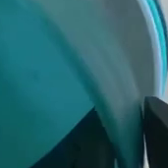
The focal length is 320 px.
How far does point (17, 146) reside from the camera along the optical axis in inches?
6.28

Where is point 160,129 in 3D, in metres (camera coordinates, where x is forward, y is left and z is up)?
(0.085, -0.020, -0.012)

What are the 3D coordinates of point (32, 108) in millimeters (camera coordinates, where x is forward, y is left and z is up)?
(157, 24, -12)

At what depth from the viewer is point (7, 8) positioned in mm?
137

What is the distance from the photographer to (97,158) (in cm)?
6.6

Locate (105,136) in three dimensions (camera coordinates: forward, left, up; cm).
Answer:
(7.7, -0.5, -1.2)

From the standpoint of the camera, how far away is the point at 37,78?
151 mm

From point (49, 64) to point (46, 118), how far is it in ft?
0.09

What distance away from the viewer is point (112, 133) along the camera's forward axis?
80 millimetres

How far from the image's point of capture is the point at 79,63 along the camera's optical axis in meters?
0.08

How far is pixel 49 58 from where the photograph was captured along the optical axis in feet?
0.48

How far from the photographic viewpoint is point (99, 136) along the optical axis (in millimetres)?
75

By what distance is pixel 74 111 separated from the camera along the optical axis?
15.1 centimetres

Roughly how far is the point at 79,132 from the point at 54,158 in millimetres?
14

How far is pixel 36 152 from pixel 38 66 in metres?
0.04
